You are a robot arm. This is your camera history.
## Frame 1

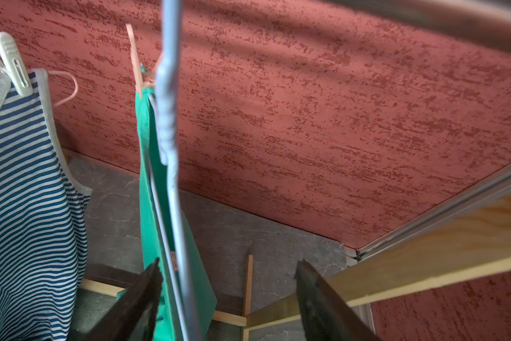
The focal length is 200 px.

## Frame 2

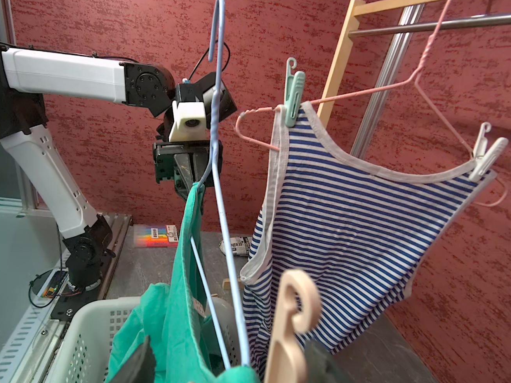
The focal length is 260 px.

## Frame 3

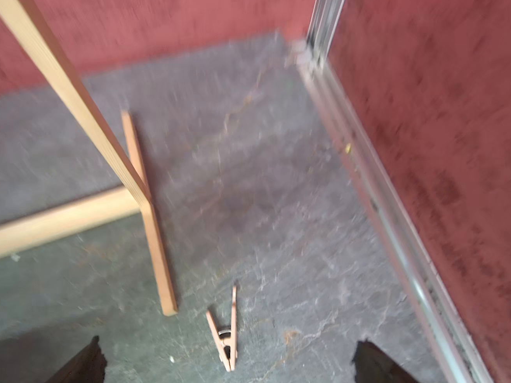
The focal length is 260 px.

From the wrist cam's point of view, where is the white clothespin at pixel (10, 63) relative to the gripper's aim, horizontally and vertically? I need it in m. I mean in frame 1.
Left by 0.211m / up by 0.078m.

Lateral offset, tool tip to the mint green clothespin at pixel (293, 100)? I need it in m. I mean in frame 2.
Right by 0.078m.

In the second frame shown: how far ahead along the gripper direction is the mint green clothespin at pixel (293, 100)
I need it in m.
0.271m.

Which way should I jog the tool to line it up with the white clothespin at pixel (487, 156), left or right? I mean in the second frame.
Right.

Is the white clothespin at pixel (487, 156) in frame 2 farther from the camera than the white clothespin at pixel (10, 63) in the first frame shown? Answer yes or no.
Yes.

